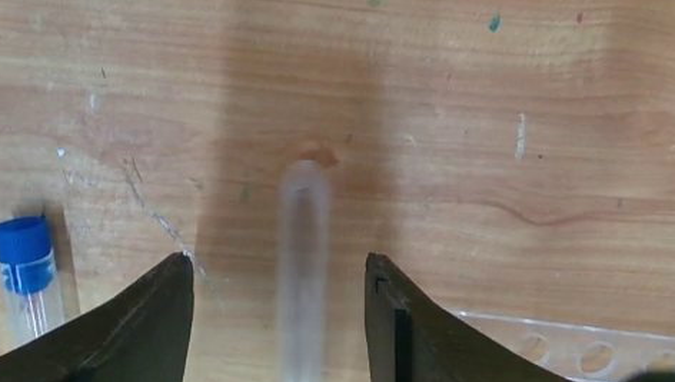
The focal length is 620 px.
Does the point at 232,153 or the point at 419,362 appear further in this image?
the point at 232,153

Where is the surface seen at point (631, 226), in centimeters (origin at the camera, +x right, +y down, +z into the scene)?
(7.7, 0.9, 16.6)

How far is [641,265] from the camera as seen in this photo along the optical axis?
17.0 cm

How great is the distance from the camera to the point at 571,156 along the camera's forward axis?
15.9 centimetres

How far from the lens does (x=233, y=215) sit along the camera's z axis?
0.156 m

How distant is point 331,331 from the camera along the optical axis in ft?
0.553

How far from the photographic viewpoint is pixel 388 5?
0.473ft

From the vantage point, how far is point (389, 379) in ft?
0.347

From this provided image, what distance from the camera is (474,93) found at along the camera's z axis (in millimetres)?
152

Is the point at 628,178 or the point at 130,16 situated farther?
the point at 628,178

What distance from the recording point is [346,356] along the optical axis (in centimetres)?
17.1

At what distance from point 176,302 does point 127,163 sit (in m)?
0.043

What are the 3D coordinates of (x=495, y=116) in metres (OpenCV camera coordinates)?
(0.039, -0.018, 0.154)

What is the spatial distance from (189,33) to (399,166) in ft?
0.198

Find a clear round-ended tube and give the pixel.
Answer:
(301, 294)

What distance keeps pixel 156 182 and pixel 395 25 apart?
0.229 feet

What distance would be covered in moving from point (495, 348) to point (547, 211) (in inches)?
3.22
